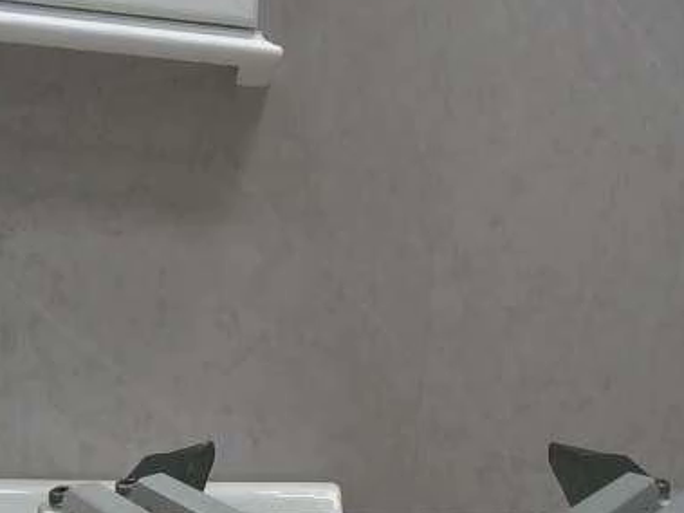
The range from the camera to point [89, 275] is 61.8 centimetres.
Point [305, 156] sits 64.2 centimetres from the camera.
Measured from the camera, point [224, 219] is 63.4 centimetres away.
In this image, the depth of point [340, 85] is roughly 64.2 centimetres.
The Euclidean distance from point [89, 275] to point [46, 447] measures 16.1 centimetres.
The camera is separated from point [257, 261] by 64.3 centimetres.
